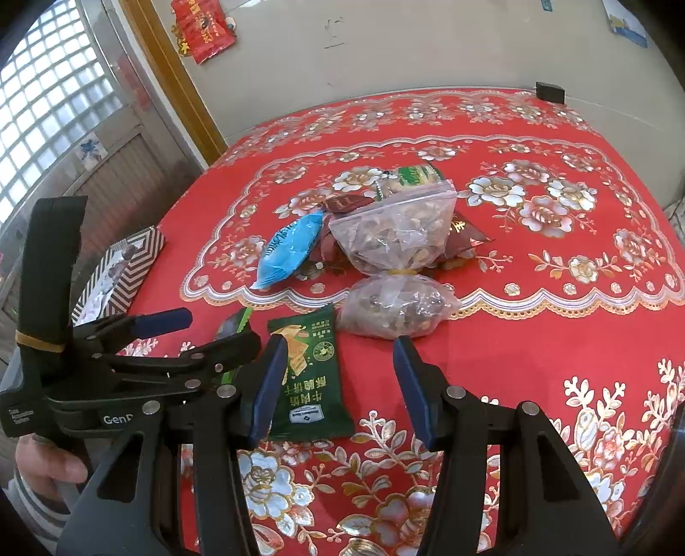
Q1. With +z pointing forward from the camera, does the dark green cracker packet at (310, 410) have the lesser z coordinate compared with the blue packet at (289, 248)?
[1] yes [2] no
A1. 1

Q2. Suppose one were moved onto the camera's line of sight to the other, both keeping their distances. Which of the blue packet at (289, 248) or the dark green cracker packet at (310, 410) would do the blocking?
[1] the blue packet [2] the dark green cracker packet
A2. 2

